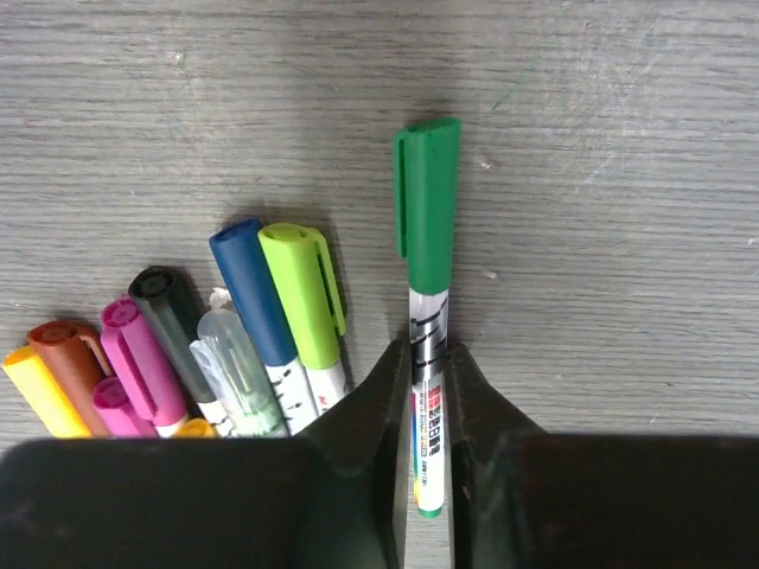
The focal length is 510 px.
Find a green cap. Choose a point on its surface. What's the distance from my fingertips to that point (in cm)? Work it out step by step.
Where the fingertips would meet: pixel (425, 353), depth: about 14.9 cm
Green cap: pixel (426, 142), depth: about 10.4 cm
Forward = object depth - fingertip depth = 10.4 - 14.9 = -4.5 cm
Right of the fingertips: about 0.1 cm
Down from the fingertips: about -4.8 cm
Distance = sqrt(forward^2 + right^2 + down^2) = sqrt((-4.5)^2 + 0.1^2 + (-4.8)^2) = 6.6 cm
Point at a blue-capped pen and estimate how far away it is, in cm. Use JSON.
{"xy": [234, 243], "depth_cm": 12.0}
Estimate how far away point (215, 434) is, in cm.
15.8
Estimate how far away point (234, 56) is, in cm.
10.5
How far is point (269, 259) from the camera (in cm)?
12.2
